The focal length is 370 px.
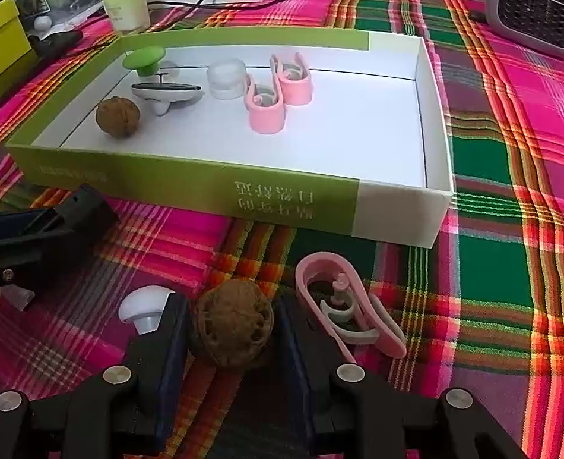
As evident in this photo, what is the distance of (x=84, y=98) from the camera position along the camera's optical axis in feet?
0.76

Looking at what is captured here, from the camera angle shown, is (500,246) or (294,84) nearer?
(500,246)

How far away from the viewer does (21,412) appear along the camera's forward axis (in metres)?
0.06

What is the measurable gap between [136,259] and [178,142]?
0.08 m

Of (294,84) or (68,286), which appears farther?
(294,84)

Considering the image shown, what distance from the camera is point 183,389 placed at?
0.12 metres

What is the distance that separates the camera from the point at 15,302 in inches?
5.14

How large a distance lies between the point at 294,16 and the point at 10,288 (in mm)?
346

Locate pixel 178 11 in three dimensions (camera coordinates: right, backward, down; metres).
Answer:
(-0.120, -0.382, -0.270)

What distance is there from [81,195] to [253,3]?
344 millimetres

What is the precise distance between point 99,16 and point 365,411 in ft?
2.00

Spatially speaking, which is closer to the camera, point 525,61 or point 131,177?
point 131,177

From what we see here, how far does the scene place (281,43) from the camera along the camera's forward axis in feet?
0.78

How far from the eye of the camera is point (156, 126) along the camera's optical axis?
221mm

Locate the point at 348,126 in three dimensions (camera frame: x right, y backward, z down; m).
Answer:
(0.040, -0.207, -0.059)

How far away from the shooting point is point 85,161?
0.532ft

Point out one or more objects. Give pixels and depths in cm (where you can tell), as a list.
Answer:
- pink clip [349, 313]: 12.4 cm
- white knob [145, 308]: 12.1 cm
- green-walled tray [184, 183]: 16.0 cm
- small clear pot [227, 76]
- green-topped knob [143, 59]: 22.5 cm

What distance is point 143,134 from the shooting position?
21.7 cm
